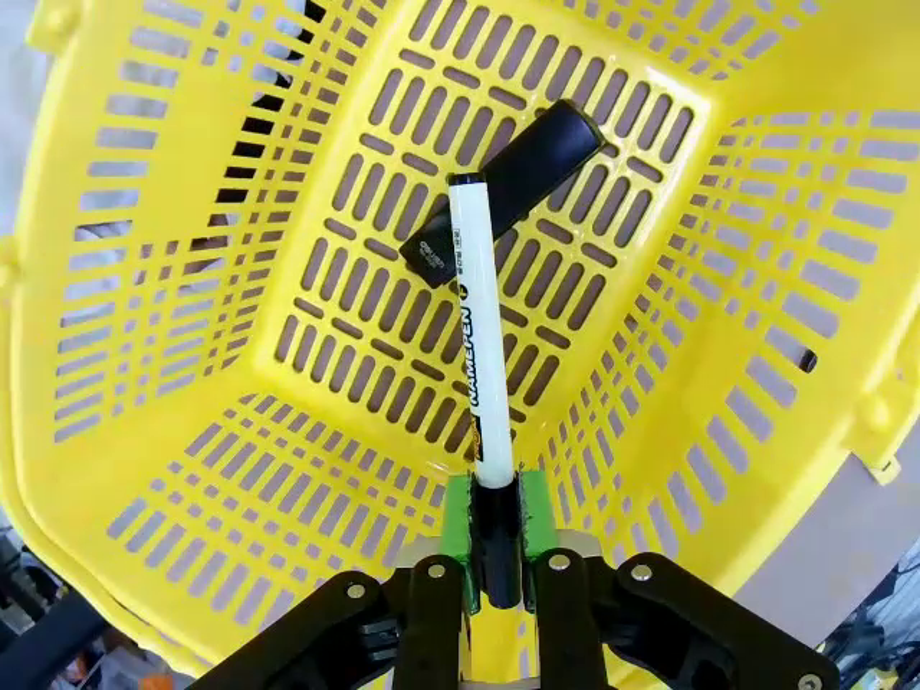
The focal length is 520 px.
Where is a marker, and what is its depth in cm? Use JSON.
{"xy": [470, 219], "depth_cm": 12.3}
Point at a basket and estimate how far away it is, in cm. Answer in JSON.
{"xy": [235, 406], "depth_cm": 29.4}
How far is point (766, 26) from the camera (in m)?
0.150
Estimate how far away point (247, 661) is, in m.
0.081
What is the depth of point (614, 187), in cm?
26.2
